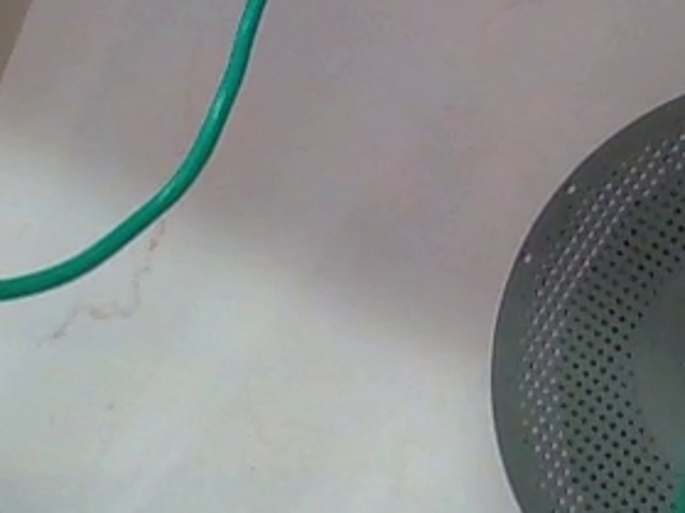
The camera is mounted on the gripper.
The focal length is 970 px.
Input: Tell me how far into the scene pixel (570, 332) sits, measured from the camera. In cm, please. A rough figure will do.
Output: 34
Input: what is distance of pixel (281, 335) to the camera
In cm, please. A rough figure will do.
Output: 50
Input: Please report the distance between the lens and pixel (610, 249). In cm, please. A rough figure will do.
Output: 34
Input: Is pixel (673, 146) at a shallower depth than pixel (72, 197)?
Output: yes
